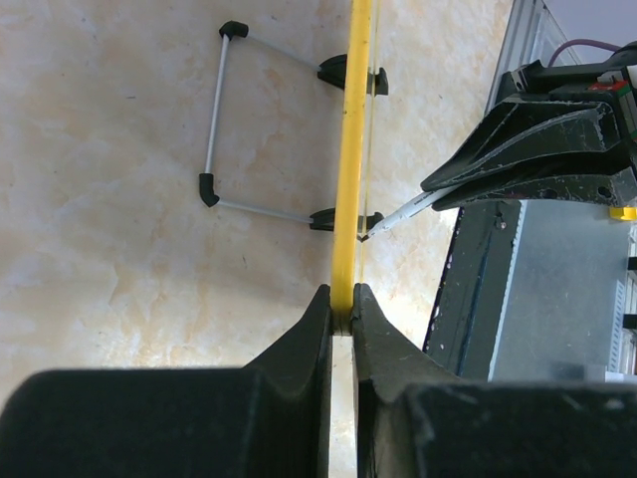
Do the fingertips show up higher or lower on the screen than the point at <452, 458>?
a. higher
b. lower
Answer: a
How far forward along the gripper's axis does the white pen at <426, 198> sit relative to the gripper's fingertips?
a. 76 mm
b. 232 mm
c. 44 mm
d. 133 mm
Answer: d
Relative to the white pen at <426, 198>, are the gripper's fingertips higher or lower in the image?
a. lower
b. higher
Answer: a
